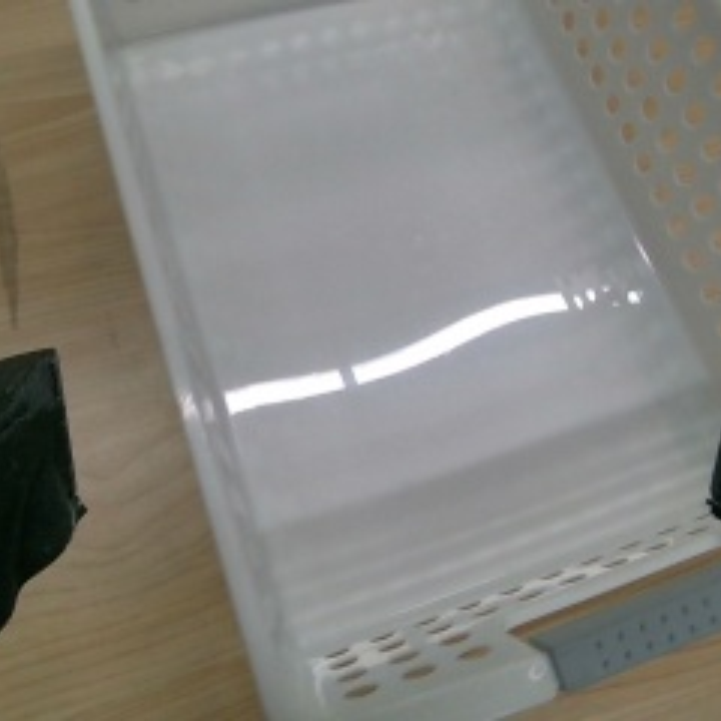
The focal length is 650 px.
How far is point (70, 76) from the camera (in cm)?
28.4
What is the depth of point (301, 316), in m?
0.258
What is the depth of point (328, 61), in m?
0.296
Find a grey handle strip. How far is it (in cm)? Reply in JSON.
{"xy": [665, 629], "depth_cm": 15.6}
